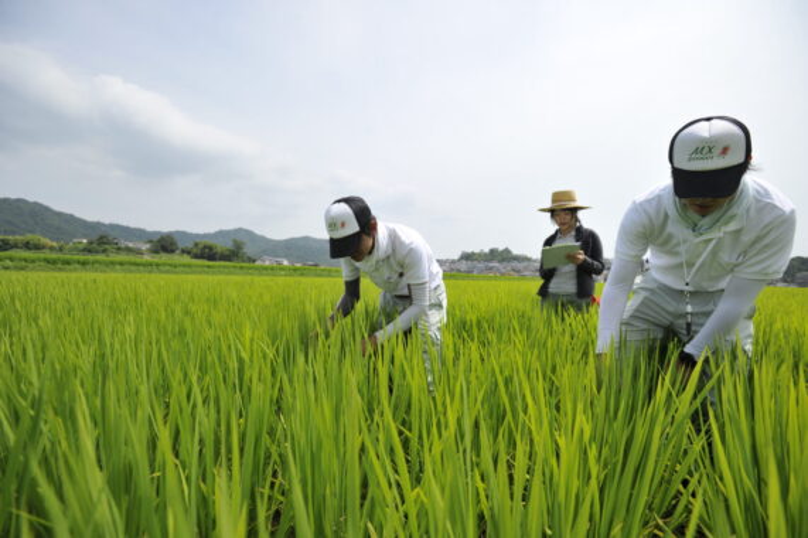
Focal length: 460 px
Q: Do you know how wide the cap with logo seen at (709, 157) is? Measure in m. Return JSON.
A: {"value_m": 0.21}
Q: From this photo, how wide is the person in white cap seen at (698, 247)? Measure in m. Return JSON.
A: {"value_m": 0.49}
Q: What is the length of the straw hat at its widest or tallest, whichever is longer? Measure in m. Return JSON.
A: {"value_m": 0.32}
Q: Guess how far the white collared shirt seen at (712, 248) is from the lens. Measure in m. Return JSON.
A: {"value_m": 1.43}
